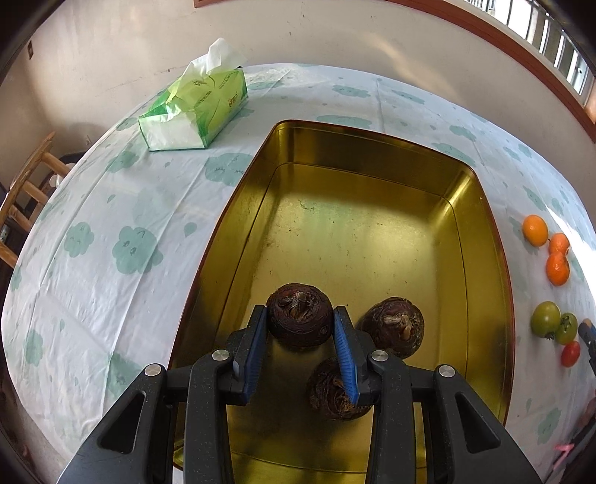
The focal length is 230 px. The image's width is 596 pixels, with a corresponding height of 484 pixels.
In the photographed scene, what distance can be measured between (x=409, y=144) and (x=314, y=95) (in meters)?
0.216

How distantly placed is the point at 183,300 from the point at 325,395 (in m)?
0.110

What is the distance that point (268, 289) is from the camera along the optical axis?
0.482 ft

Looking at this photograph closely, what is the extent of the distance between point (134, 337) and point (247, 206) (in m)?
0.127

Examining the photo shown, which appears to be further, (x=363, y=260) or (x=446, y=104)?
(x=446, y=104)

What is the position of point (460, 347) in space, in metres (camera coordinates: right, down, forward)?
(0.117, 0.069, 0.125)

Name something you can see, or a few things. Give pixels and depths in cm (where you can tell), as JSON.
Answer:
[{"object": "wooden chair", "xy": [26, 194]}, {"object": "green tissue pack", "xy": [196, 111], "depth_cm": 18.7}, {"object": "dark brown water chestnut", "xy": [300, 319]}, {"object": "gold tin", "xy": [357, 156], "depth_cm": 17.9}]

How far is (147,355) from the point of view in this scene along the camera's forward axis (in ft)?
0.397

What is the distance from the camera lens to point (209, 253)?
10.5 cm

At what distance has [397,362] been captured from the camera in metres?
0.069

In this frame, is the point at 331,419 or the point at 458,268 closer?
the point at 331,419

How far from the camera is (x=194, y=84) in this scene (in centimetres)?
19.4

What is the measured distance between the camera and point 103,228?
17.1cm

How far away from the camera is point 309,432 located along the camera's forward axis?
104mm

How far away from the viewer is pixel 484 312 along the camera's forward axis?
0.115 metres

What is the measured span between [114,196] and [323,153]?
231 mm

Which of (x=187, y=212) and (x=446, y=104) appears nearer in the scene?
(x=187, y=212)

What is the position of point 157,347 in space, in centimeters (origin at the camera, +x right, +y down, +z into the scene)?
(-9.7, 6.5, 12.5)
